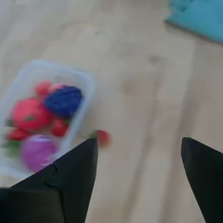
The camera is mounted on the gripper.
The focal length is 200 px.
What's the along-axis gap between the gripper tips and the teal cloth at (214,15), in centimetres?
33.9 cm

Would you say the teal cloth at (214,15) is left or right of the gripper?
Right

